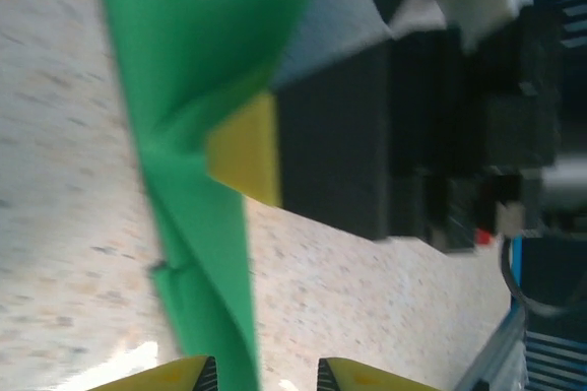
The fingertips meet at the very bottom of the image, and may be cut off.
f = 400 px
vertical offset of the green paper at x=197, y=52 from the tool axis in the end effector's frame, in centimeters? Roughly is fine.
Up 7 centimeters

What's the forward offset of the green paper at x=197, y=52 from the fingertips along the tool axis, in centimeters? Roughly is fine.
~9 centimeters

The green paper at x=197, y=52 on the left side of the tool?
Yes

